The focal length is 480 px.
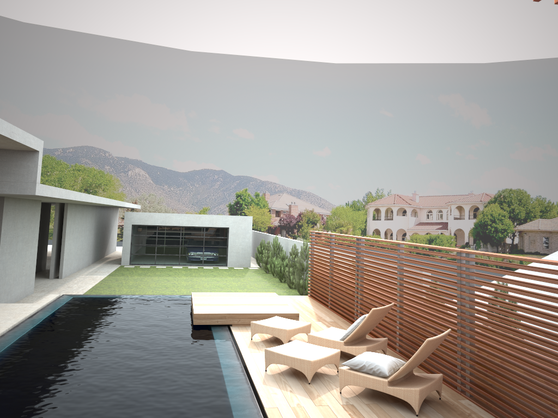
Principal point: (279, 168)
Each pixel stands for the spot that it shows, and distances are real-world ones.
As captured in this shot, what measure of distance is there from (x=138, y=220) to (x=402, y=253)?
2019 cm

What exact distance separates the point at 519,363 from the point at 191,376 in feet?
12.7

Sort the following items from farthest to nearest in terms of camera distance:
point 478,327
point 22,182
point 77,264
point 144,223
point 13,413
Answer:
point 144,223, point 77,264, point 22,182, point 478,327, point 13,413

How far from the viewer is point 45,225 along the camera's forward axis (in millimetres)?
21518

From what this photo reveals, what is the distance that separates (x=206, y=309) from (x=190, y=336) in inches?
42.0

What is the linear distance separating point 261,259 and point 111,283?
8.82m

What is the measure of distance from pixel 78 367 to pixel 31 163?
5207 mm

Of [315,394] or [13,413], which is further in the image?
[315,394]

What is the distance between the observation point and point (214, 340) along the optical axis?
7.99 m

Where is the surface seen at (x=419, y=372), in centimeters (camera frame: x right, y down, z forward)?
(194, 282, 665)

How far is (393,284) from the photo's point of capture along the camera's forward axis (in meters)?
7.80

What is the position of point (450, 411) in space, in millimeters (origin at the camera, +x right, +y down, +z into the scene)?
(1885, 2677, 5297)

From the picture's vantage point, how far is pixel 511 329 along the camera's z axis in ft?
16.8

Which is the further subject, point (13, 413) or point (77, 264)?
point (77, 264)

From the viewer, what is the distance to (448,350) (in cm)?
613

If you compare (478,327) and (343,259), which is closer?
(478,327)

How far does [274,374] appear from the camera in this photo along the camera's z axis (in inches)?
250

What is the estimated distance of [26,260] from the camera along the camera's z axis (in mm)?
14419

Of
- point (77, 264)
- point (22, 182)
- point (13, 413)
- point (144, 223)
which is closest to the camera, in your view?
point (13, 413)

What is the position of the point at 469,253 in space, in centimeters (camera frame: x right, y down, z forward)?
(230, 102, 579)

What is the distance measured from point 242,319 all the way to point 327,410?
4.03 metres

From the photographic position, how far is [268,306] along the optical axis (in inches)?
390

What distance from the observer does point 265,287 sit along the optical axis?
61.4 feet
